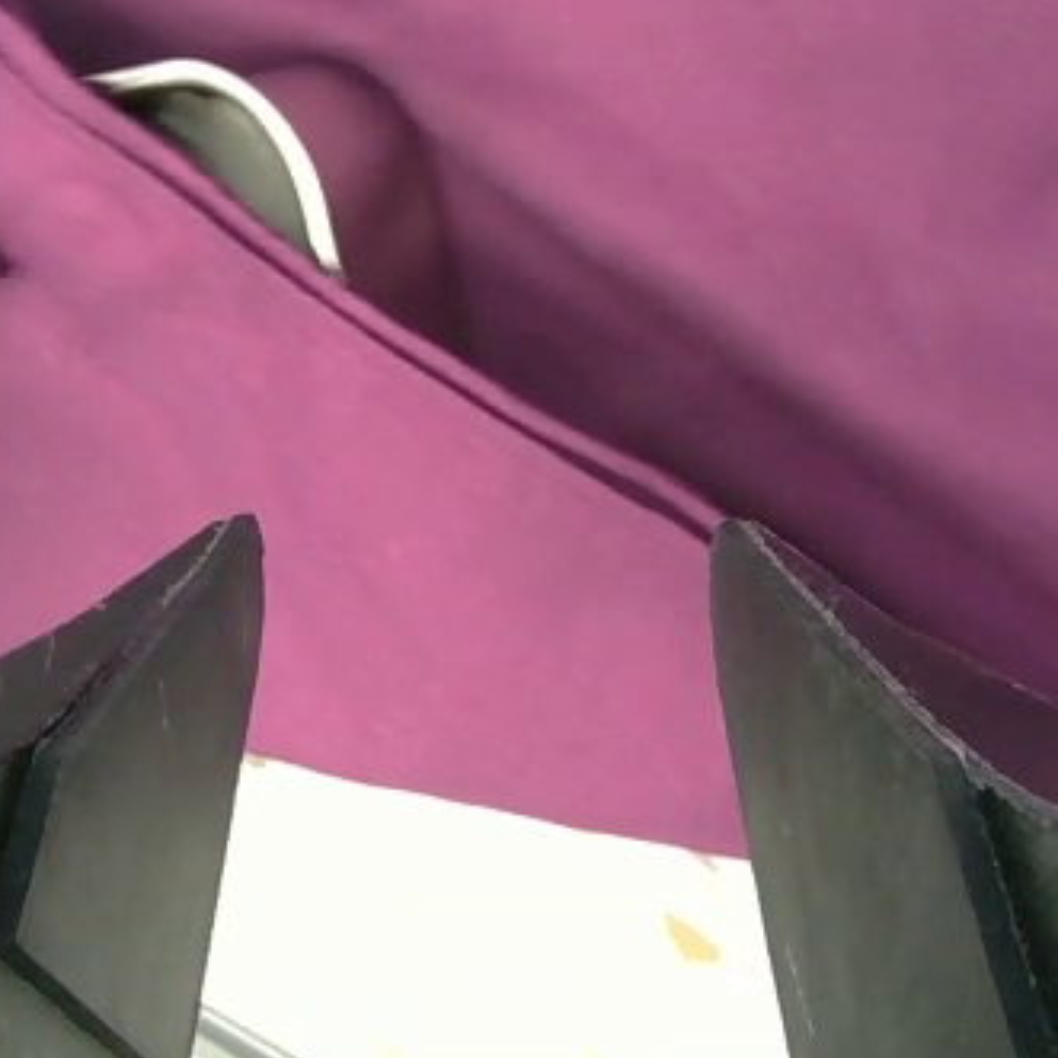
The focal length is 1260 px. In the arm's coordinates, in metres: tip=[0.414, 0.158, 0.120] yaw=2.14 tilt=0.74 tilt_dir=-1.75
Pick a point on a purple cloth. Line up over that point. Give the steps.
Purple cloth: pixel (886, 75)
Where the gripper would land: (816, 306)
Error right in the image ≈ 0.009 m
Error up in the image ≈ 0.043 m
Image right, in the arm's axes = (cos(yaw), sin(yaw)) = (cos(2.14), sin(2.14)) = (-0.539, 0.842)
Image up, in the arm's axes = (-sin(yaw), cos(yaw)) = (-0.842, -0.539)
Move = error right × image right + error up × image up = 0.009 × (-0.539, 0.842) + 0.043 × (-0.842, -0.539) = (-0.041, -0.016) m
New position = tip + move = (0.414, 0.158) + (-0.041, -0.016) = (0.373, 0.142) m
Length of the move = √((-0.041)² + (-0.016)²) = 0.044 m
Lined up before the move (within 0.02 m)? 0.044 ≥ 0.02, so no
